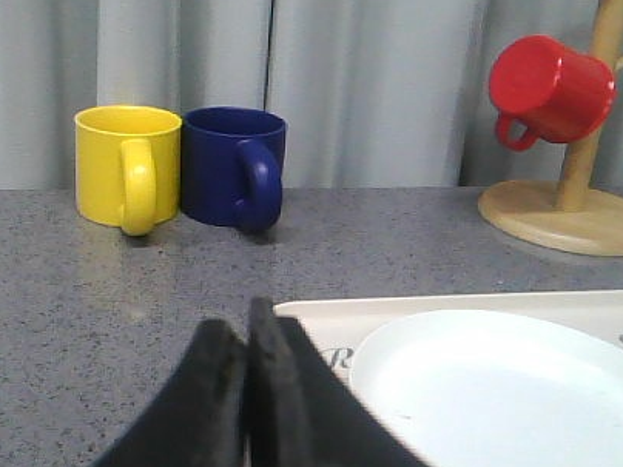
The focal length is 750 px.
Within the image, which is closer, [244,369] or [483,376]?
[244,369]

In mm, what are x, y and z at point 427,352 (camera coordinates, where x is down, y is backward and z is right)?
(72, -471, 70)

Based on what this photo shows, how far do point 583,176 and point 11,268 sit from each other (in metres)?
0.480

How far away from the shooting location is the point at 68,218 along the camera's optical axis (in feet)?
2.028

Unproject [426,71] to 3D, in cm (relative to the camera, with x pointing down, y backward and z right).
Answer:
(-14.9, -70.3, 10.5)

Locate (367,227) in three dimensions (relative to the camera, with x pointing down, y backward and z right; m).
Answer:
(-0.005, -0.653, 0.048)

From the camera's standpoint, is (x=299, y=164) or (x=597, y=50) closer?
(x=597, y=50)

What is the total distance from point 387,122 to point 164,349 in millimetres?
358

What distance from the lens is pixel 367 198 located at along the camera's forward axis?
0.718 m

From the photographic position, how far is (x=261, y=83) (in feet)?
2.218

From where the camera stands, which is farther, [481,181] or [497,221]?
[481,181]

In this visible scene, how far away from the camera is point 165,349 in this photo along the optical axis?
45.4 cm

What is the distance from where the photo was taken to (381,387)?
43.5cm

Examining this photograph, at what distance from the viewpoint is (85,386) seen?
0.412 meters

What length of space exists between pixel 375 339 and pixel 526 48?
279 mm

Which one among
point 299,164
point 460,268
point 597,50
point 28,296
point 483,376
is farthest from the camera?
point 299,164

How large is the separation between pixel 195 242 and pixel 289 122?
0.161 m

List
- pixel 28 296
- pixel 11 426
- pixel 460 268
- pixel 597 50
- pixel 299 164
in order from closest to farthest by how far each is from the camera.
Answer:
1. pixel 11 426
2. pixel 28 296
3. pixel 460 268
4. pixel 597 50
5. pixel 299 164

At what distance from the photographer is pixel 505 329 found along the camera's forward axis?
48.7 cm

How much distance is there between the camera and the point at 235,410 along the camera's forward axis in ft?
0.328

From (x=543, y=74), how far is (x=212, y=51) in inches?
10.78

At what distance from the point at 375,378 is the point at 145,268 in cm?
19.7

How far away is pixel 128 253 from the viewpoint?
0.565 meters
